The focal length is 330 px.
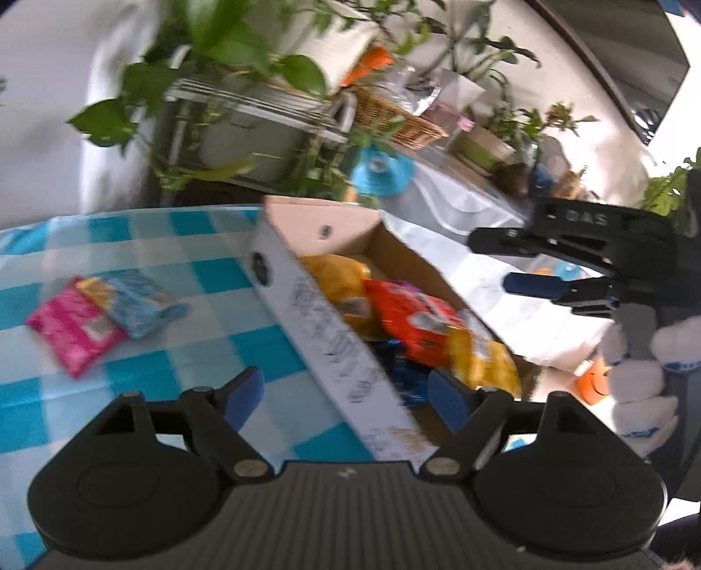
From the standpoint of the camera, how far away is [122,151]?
1.147ft

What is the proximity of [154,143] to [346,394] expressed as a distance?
1.861 feet

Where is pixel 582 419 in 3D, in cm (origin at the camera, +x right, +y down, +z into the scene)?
(6.7, 3.6, 7.0)

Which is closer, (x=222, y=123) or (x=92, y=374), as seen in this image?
(x=92, y=374)

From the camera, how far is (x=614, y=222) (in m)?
0.117

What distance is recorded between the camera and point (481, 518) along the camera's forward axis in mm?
44

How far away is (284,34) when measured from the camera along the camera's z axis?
23.9 cm

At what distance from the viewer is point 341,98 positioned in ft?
1.251

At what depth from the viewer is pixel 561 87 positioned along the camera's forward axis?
0.660 metres

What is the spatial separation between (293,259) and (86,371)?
0.629 feet

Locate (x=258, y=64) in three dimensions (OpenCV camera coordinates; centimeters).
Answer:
(-8.2, -21.2, 24.0)

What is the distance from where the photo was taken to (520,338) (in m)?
0.873

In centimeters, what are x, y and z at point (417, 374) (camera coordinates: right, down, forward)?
(4.9, 5.6, 22.0)

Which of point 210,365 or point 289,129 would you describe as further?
point 289,129

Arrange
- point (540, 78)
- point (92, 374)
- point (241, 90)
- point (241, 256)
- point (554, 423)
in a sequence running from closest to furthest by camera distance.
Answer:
point (554, 423) → point (92, 374) → point (241, 90) → point (241, 256) → point (540, 78)

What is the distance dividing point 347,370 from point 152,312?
15.9 cm

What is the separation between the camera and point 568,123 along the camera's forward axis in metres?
0.628

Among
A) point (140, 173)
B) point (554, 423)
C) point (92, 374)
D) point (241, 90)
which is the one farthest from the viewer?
point (140, 173)

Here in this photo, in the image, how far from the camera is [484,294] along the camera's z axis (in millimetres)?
710

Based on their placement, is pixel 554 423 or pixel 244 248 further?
pixel 244 248

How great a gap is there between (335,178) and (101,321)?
1.112 ft

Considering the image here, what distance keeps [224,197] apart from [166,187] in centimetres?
32.2

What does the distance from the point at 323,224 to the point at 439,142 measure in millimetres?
500
